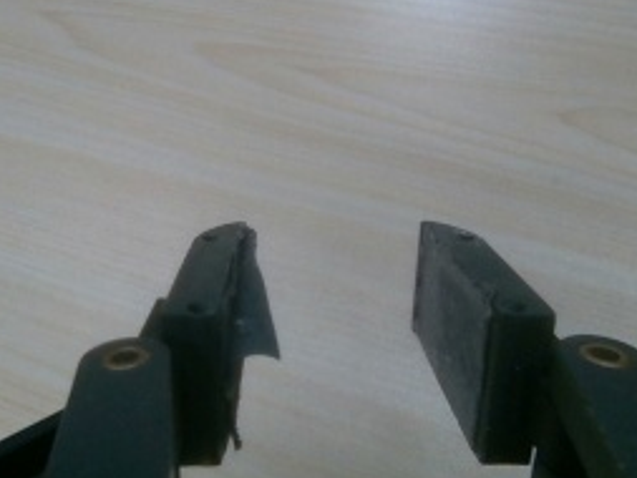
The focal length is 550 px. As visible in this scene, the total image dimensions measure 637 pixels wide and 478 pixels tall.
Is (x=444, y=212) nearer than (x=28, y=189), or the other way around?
(x=444, y=212)

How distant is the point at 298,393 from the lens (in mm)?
160

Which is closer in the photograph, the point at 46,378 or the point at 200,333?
the point at 200,333

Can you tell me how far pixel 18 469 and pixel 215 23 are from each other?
213 mm

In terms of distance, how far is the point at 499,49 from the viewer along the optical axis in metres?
0.212

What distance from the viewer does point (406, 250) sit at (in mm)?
178

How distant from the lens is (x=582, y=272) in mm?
168

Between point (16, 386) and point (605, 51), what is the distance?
9.29 inches

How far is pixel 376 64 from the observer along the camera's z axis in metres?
0.215

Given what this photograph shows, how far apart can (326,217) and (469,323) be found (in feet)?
0.359

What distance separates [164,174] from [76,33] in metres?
0.100

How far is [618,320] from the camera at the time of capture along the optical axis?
6.35 inches

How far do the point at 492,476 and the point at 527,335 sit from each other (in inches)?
3.49

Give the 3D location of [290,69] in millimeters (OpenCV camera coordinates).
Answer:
(-11, -69, 219)

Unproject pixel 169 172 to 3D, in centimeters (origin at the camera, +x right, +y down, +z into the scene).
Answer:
(-5.6, -2.5, 20.2)

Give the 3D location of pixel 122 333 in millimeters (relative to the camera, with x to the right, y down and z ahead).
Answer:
(-64, 31, 175)

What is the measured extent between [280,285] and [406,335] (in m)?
0.042

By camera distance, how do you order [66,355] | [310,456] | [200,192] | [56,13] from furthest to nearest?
[56,13] > [200,192] > [66,355] > [310,456]

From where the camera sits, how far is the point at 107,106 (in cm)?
22.1

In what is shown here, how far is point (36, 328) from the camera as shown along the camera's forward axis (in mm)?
178

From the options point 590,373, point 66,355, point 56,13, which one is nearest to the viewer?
point 590,373

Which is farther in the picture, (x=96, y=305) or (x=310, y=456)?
(x=96, y=305)

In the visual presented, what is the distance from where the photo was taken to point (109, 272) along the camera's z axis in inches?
7.29
